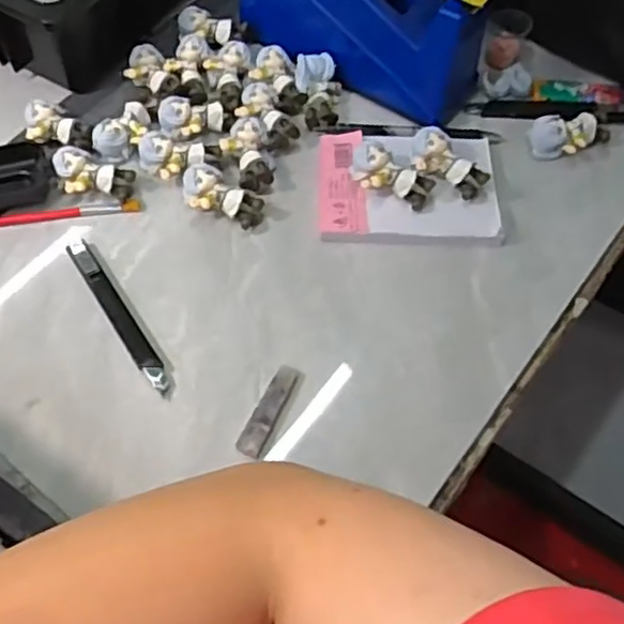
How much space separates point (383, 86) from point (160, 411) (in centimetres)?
30.8

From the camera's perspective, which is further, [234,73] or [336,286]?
[234,73]

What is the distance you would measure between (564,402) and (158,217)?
0.450m

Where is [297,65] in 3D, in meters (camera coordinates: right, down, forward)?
(-0.014, -0.192, 0.553)

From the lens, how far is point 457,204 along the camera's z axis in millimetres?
512

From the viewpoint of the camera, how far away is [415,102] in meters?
0.550

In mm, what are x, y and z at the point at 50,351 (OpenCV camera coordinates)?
(-168, 26, 438)

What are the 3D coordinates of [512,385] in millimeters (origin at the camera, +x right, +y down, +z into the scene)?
(123, 46, 453)

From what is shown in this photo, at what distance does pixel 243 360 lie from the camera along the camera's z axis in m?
0.451

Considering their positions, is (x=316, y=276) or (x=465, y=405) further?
(x=316, y=276)

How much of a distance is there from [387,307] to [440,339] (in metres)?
0.041

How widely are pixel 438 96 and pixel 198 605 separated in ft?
1.361

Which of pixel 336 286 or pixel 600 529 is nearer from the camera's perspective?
pixel 336 286

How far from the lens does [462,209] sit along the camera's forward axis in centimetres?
51.0

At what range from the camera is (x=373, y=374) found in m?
0.451

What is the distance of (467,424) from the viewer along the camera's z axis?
44.0 cm

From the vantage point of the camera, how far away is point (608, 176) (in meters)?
0.530

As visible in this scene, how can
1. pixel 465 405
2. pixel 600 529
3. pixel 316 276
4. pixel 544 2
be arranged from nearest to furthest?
pixel 465 405, pixel 316 276, pixel 600 529, pixel 544 2

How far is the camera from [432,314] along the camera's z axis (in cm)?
47.8

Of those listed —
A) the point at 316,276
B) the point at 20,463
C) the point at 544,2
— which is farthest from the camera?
the point at 544,2

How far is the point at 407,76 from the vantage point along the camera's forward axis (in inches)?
21.26

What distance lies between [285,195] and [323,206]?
3.0cm

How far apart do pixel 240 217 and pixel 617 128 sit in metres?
0.295
